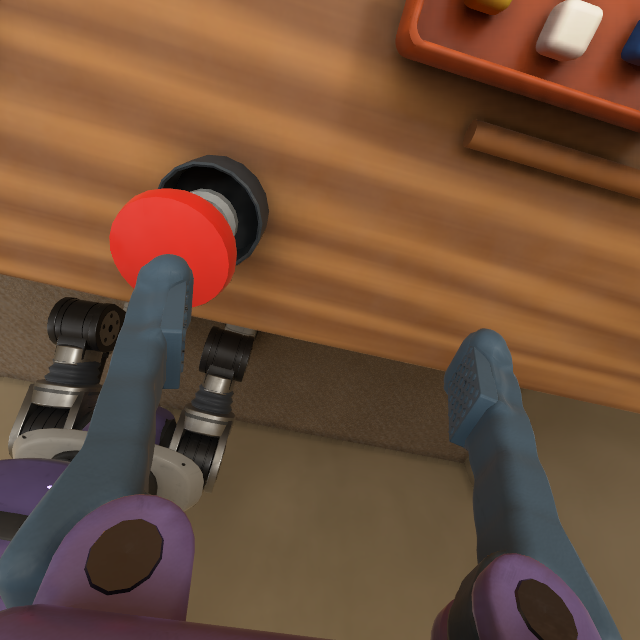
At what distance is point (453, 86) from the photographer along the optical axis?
0.245m

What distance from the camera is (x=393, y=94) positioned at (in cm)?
24.8

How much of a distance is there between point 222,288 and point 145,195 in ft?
0.204

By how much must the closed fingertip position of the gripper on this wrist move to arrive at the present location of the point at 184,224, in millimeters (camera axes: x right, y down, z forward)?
(-75, -52, 51)

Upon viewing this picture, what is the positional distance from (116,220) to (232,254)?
6.2cm

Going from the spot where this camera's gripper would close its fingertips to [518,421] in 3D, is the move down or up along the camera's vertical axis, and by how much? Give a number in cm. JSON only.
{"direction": "down", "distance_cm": 2.7}

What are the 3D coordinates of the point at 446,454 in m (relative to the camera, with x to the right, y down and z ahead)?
(0.570, 0.606, 1.591)

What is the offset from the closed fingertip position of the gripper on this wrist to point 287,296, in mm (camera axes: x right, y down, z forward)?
(-34, -24, 199)

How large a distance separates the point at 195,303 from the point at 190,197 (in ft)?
0.201

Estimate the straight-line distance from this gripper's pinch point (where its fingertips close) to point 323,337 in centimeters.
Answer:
22.3

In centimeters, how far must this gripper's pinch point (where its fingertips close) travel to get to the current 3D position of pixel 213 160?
18.0

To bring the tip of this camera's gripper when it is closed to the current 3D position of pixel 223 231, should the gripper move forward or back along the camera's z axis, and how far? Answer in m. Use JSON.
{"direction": "forward", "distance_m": 0.059}

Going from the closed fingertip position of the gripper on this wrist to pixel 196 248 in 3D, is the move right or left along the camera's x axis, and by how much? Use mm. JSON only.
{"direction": "left", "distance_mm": 70}

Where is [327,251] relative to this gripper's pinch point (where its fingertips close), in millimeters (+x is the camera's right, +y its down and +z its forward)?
(3, -62, 175)

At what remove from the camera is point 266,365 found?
134.3 cm

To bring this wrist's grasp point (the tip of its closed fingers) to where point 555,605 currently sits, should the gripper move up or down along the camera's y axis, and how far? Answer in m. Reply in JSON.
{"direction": "down", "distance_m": 0.044}

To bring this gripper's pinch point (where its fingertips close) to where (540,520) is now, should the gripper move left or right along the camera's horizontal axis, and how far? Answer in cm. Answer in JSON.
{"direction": "right", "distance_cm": 4.2}

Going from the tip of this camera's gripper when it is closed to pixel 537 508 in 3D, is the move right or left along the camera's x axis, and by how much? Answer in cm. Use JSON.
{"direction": "right", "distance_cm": 4.3}

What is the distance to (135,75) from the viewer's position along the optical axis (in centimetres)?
24.6

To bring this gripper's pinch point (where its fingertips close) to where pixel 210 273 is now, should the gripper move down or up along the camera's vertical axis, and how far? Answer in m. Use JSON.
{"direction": "up", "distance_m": 0.028}
